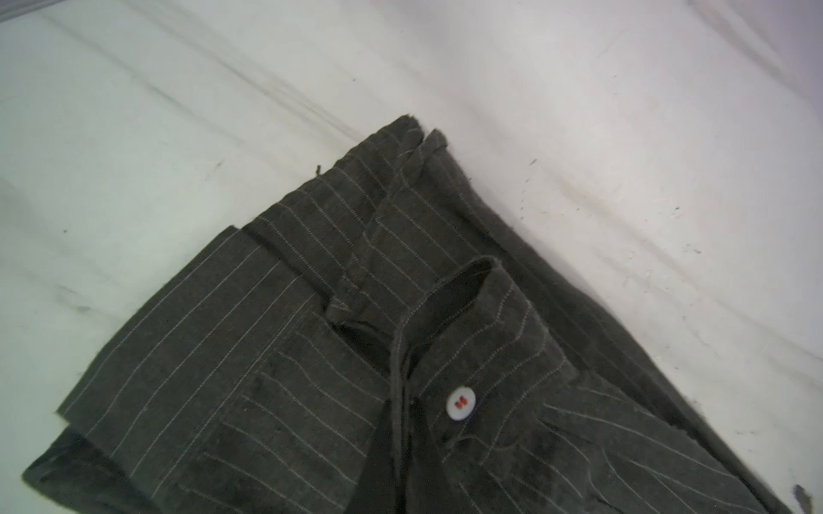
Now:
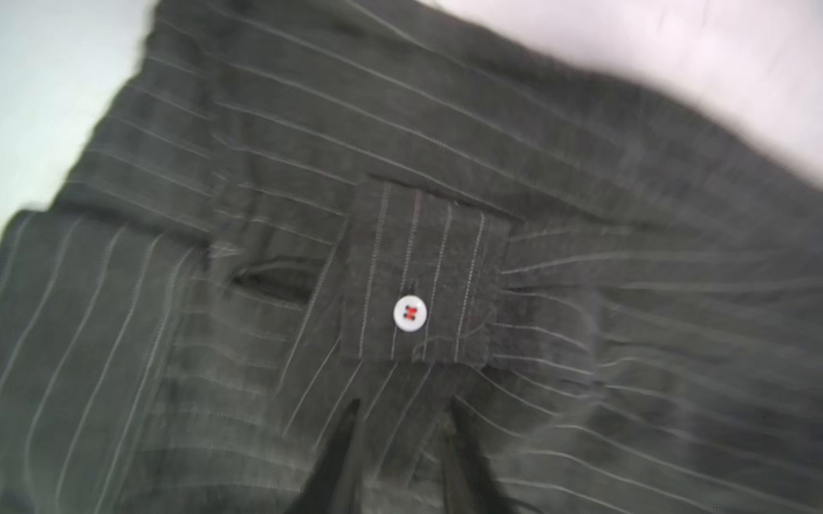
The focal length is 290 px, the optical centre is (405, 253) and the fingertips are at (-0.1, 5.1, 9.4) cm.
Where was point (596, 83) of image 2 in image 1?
[582, 300]
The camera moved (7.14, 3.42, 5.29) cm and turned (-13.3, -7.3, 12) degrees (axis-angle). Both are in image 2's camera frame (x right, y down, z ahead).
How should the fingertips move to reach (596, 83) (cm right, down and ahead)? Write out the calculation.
Same point in image 1: (582, 300)
Lens distortion: small, but non-square pixels can throw off triangulation
Depth by eye ≈ 12.2 cm
Right of the camera ≈ 8.1 cm
Down from the camera ≈ -6.7 cm
Offset = (right, down, depth) - fingertips = (8.1, -6.7, 12.2) - (-0.1, 5.1, 9.4) = (8.2, -11.8, 2.8) cm
If I closed now, would that point be between the fingertips? no
